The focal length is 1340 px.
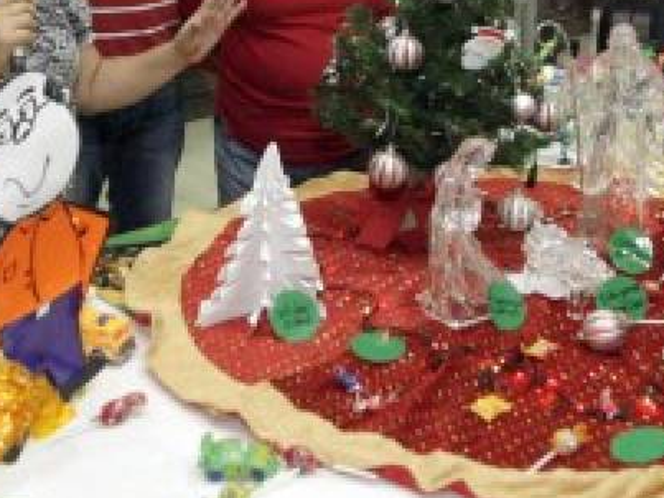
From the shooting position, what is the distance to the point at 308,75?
2.35 meters

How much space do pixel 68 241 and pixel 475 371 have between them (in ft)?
1.69

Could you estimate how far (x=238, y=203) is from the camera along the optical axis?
7.42 ft

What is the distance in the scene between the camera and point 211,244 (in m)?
2.04

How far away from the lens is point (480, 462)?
4.72 ft

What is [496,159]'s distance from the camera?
2.01 metres

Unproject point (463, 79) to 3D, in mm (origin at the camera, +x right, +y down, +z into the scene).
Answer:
(188, -240, 1889)

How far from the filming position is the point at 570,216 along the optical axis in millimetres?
2182

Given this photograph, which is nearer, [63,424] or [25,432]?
[25,432]

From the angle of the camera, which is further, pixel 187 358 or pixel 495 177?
pixel 495 177

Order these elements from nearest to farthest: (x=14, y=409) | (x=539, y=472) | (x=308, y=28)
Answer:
(x=14, y=409) → (x=539, y=472) → (x=308, y=28)

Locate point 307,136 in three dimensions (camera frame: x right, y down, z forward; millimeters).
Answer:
(-45, -206, 2427)

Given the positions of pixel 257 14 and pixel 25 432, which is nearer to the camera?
pixel 25 432

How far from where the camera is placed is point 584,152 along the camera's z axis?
2.09 metres

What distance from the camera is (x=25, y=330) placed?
1.52 meters

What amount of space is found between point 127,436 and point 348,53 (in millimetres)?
706

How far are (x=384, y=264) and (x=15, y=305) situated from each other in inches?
26.9

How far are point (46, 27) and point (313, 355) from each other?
65cm

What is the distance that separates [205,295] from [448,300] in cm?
33

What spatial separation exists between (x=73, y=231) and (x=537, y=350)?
23.7 inches

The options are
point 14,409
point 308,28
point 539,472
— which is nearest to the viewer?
point 14,409

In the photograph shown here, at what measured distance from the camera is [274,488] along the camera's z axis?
1410mm

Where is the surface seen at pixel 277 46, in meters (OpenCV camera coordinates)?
(-0.10, -0.36, 2.37)
